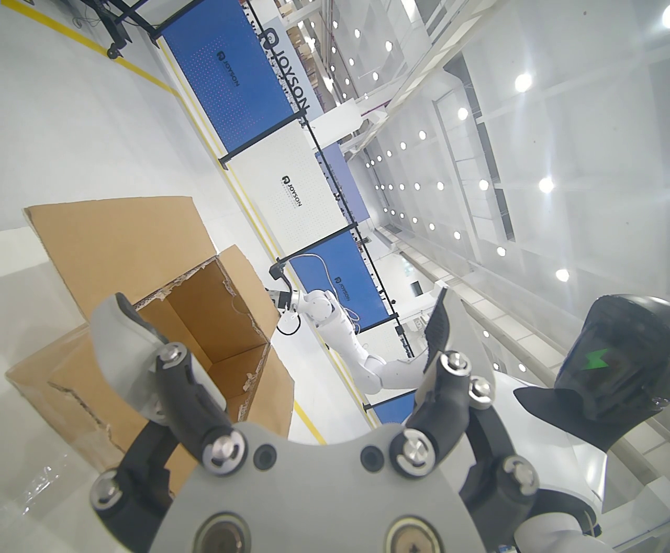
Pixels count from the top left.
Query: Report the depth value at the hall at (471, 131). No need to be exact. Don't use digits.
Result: Fifteen feet
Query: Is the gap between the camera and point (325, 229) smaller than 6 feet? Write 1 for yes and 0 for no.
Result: 0
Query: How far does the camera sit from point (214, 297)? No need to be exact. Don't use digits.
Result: Two feet
